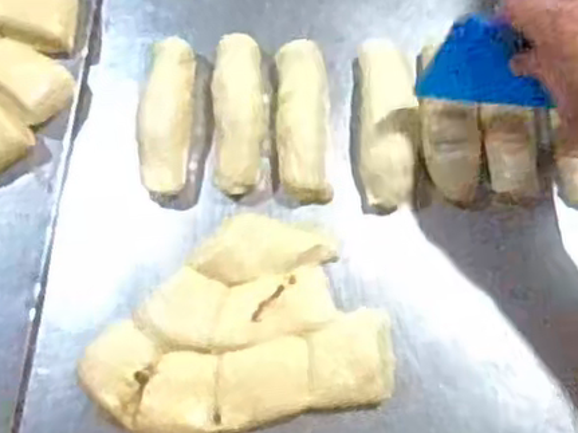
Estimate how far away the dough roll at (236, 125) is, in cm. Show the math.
Endpoints: (237, 33), (243, 198)
True size ≈ 10.7 cm
Size in the image = √((243 − 237)² + (198 − 33)²) = 165 px
Focal length ≈ 850 px
Depth = focal length × true size ÷ size in the image = 850 × 10.7 ÷ 165 = 55.1 cm
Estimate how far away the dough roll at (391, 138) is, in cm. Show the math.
Endpoints: (387, 41), (387, 214)
True size ≈ 11.0 cm
Size in the image = 214 − 41 = 173 px
Depth = focal length × true size ÷ size in the image = 850 × 11.0 ÷ 173 = 54.0 cm
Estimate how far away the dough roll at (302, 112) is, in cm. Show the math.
Endpoints: (299, 39), (304, 204)
True size ≈ 10.7 cm
Size in the image = √((304 − 299)² + (204 − 39)²) = 165 px
Depth = focal length × true size ÷ size in the image = 850 × 10.7 ÷ 165 = 55.1 cm
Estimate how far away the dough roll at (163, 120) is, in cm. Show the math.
Endpoints: (171, 37), (163, 202)
True size ≈ 10.8 cm
Size in the image = √((171 − 163)² + (202 − 37)²) = 165 px
Depth = focal length × true size ÷ size in the image = 850 × 10.8 ÷ 165 = 55.6 cm
